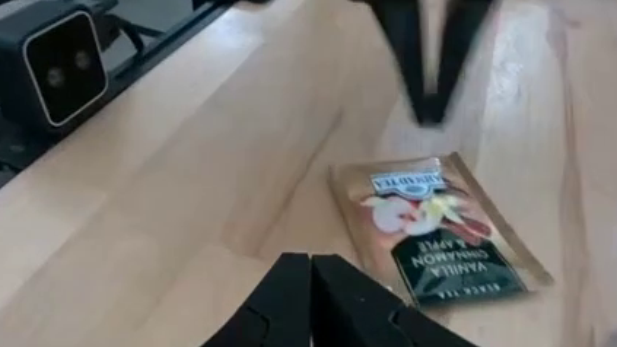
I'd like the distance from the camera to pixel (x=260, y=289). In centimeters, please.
8.3
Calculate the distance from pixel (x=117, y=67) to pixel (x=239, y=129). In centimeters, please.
7.8
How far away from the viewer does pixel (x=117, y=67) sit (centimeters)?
25.1
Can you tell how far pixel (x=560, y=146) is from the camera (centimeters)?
25.7
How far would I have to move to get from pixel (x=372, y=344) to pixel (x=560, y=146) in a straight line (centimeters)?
22.9
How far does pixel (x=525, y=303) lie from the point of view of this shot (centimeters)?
17.9
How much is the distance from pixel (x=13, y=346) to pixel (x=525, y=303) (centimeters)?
17.6
